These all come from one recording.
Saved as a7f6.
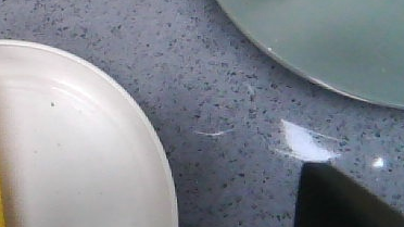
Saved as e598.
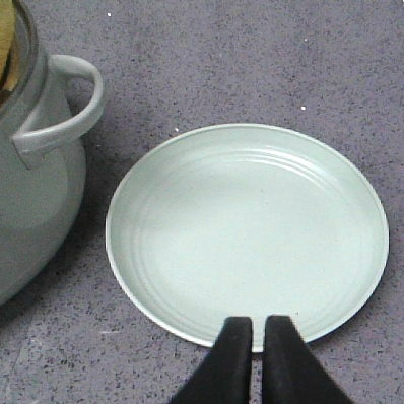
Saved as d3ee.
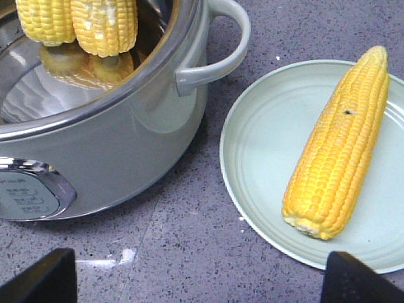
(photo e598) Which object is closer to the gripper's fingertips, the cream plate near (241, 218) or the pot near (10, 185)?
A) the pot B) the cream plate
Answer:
A
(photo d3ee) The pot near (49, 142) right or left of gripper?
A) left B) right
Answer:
A
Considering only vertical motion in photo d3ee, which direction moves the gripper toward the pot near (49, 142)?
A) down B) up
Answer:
B
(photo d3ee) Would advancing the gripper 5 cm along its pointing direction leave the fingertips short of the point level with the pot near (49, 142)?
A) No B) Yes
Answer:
B
